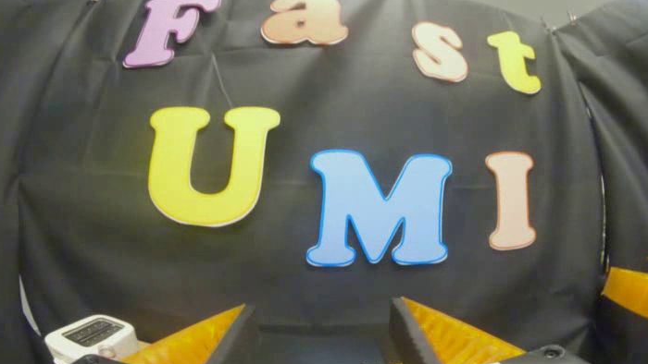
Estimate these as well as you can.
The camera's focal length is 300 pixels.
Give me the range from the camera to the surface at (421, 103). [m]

0.757

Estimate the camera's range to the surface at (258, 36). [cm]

75.4

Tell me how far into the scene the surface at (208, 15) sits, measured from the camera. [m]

0.753

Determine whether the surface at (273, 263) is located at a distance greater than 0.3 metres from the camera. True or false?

True.

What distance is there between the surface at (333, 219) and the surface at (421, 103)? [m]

0.427

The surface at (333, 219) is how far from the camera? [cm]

70.1

